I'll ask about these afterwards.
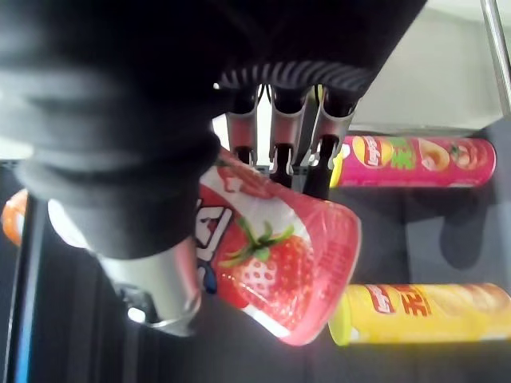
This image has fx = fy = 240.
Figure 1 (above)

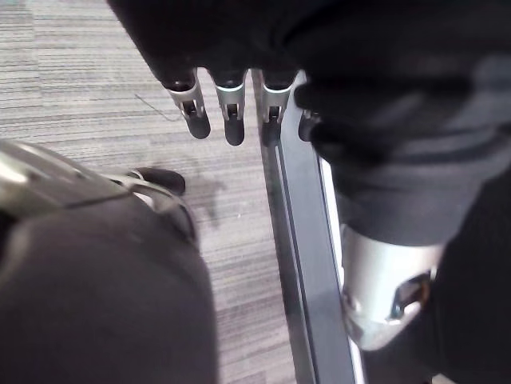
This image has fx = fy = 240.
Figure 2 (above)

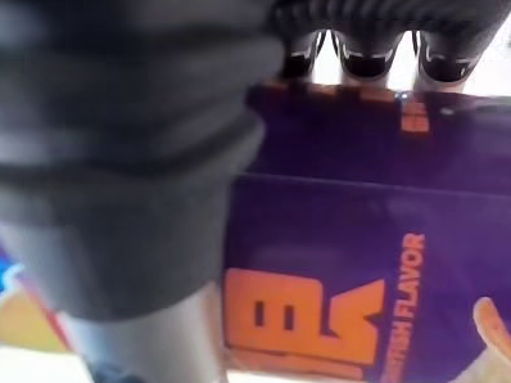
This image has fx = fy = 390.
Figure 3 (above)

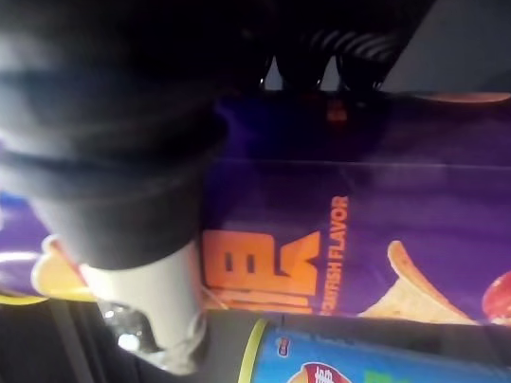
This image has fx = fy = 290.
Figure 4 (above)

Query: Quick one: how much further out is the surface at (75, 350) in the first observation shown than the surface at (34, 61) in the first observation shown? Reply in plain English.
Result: Along the optical axis, the surface at (75, 350) in the first observation shown is offset behind the surface at (34, 61) in the first observation shown by 18.1cm.
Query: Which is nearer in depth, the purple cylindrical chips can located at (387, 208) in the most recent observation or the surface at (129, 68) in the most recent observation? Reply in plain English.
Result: In the depth comparison of the purple cylindrical chips can located at (387, 208) in the most recent observation and the surface at (129, 68) in the most recent observation, the closer one is the surface at (129, 68) in the most recent observation.
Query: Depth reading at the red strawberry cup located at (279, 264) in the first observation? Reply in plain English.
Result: The camera sees the red strawberry cup located at (279, 264) in the first observation at a depth of 8.9cm.
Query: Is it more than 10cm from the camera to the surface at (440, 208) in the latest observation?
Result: Nope
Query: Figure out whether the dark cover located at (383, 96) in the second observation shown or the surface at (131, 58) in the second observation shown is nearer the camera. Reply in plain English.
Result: Of the surface at (131, 58) in the second observation shown and the dark cover located at (383, 96) in the second observation shown, the lower depth value goes to the dark cover located at (383, 96) in the second observation shown.
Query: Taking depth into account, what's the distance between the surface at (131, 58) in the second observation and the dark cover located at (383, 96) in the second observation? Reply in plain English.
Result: distance from the surface at (131, 58) in the second observation to the dark cover located at (383, 96) in the second observation is roughly 66.0cm
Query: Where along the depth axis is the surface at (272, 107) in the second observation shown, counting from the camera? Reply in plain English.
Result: The z-distance from the camera to the surface at (272, 107) in the second observation shown is 14.1cm.
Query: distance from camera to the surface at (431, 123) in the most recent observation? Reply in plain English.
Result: The surface at (431, 123) in the most recent observation sits 7.3cm from the camera.
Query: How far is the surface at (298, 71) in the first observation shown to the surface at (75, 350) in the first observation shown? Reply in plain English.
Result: A straight line from the surface at (298, 71) in the first observation shown to the surface at (75, 350) in the first observation shown would be 28.5cm long.
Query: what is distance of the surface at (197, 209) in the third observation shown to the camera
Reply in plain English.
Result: Looking through the camera, the surface at (197, 209) in the third observation shown is about 5.8cm away.
